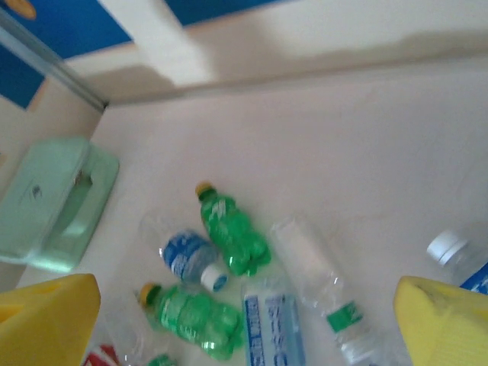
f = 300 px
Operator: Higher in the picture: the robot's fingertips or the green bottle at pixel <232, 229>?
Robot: The green bottle at pixel <232, 229> is higher in the picture.
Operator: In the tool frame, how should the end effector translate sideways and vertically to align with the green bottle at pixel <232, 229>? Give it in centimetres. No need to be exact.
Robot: Move 2cm to the left and 15cm down.
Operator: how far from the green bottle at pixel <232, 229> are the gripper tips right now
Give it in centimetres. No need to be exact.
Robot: The gap is 29cm.
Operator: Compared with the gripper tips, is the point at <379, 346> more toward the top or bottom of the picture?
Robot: The point at <379, 346> is nearer the bottom of the picture than the gripper tips.
